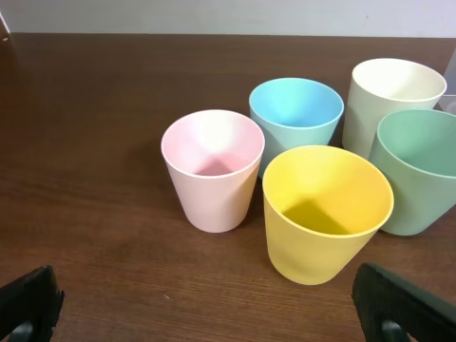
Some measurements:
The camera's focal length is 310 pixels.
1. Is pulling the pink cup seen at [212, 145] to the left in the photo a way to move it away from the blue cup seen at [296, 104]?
yes
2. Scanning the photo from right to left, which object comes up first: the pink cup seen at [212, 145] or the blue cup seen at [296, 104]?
the blue cup
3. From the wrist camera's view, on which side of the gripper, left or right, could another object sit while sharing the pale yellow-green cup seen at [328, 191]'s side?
right
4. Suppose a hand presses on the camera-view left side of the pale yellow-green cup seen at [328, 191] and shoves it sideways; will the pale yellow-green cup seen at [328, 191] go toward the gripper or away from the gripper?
away from the gripper
